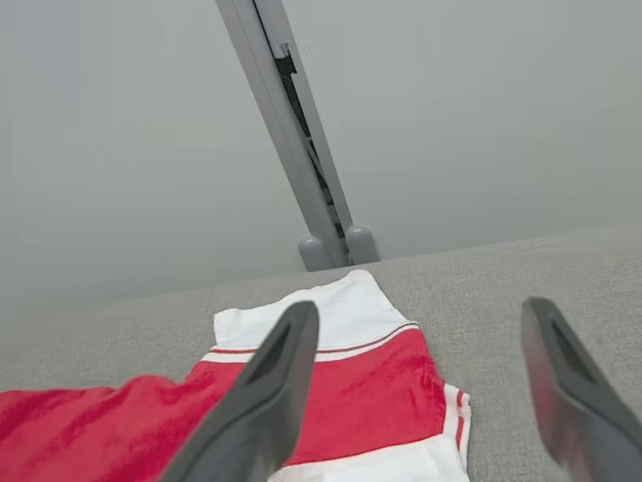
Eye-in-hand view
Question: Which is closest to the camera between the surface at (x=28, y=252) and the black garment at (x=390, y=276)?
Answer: no black garment in view

Question: How far is the garment at (x=65, y=467) from me, looking through this camera?
Answer: roughly 32.9 cm

Question: Report the depth value at the surface at (x=61, y=84).
Answer: roughly 68.7 cm

Question: Find the depth of the surface at (x=443, y=197).
Answer: roughly 69.8 cm

